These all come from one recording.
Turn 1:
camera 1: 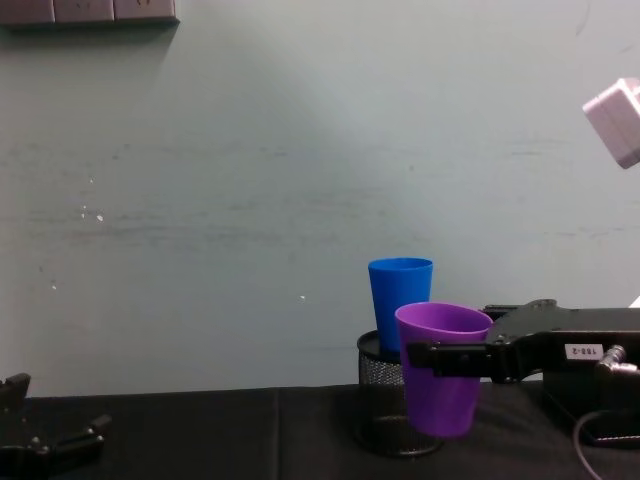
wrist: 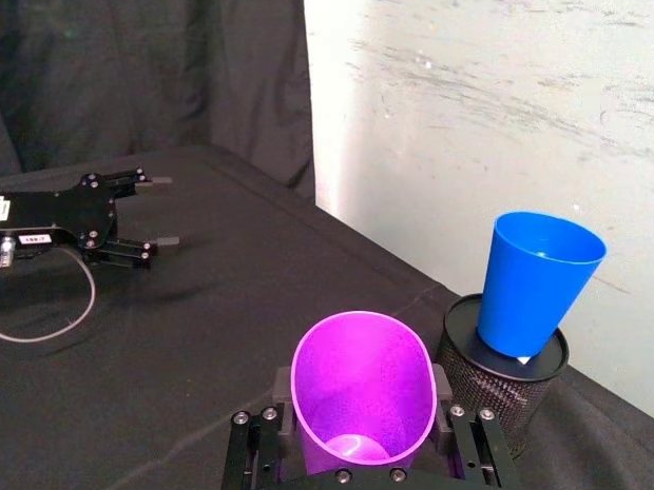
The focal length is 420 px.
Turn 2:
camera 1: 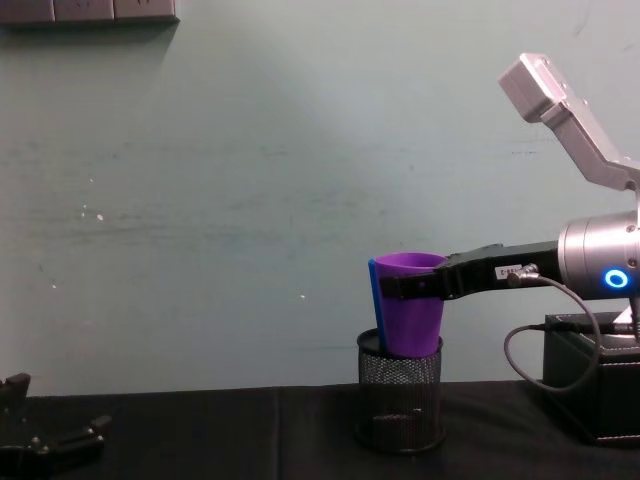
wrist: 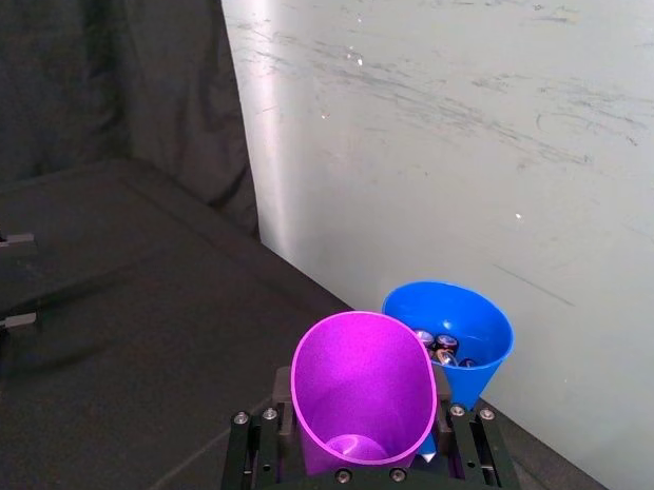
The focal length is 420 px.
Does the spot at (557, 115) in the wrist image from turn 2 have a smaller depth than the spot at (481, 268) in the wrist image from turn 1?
Yes.
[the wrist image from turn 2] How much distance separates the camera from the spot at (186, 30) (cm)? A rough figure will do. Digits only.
73
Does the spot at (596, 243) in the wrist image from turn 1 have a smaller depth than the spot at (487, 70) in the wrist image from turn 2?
Yes.
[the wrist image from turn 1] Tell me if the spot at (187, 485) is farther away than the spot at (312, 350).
Yes.
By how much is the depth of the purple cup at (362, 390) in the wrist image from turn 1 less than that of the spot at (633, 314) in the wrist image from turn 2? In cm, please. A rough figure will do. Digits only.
32
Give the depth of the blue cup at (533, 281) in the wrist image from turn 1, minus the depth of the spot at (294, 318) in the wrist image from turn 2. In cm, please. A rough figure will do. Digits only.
-21
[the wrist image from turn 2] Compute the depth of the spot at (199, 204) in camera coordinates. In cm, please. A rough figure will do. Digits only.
64
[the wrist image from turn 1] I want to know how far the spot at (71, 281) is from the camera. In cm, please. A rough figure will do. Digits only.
46
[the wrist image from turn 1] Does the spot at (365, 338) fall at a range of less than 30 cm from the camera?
Yes.
